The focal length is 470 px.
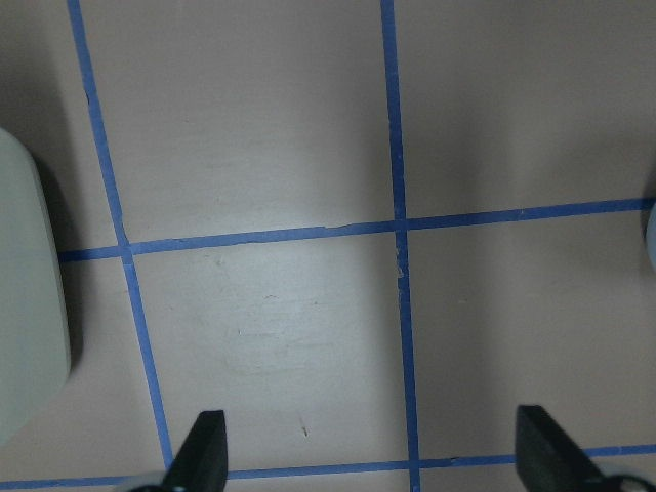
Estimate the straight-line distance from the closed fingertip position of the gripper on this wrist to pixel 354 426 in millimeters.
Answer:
316

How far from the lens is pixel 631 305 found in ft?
1.36

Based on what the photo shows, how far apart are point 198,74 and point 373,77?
5.51 inches

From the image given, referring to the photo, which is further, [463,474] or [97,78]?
[463,474]

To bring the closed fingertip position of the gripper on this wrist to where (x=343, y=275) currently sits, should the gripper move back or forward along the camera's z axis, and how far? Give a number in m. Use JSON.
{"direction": "forward", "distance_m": 0.256}

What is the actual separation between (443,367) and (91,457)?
36.0 cm

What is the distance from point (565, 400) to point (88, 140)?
0.48m

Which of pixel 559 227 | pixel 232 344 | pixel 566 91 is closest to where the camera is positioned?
pixel 566 91

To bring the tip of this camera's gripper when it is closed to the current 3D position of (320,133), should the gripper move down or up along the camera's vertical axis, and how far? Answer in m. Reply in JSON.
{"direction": "up", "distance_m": 0.150}

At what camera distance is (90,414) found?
461mm

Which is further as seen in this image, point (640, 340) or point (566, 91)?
point (640, 340)

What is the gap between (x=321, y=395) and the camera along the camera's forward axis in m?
0.45

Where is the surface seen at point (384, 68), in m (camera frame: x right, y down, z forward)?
(0.041, -0.139, 0.373)

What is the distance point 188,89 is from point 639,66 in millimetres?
355

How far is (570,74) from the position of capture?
370 mm

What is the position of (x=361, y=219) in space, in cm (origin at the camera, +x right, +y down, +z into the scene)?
(2.5, -2.2, 40.4)

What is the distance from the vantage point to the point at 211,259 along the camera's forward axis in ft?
1.37

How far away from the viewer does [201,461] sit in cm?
11.9

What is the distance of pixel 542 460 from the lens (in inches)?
4.96

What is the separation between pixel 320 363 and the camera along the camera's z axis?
1.440ft

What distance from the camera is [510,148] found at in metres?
0.39

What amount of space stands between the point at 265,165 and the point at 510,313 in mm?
250

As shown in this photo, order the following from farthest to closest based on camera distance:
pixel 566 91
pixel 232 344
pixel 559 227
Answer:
pixel 232 344 → pixel 559 227 → pixel 566 91

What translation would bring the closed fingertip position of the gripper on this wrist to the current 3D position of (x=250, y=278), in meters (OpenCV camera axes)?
(-0.084, -0.029, 0.259)

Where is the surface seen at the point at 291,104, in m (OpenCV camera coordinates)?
(-0.033, -0.114, 0.382)

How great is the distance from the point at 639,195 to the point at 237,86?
34.1cm

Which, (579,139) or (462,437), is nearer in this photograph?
(579,139)
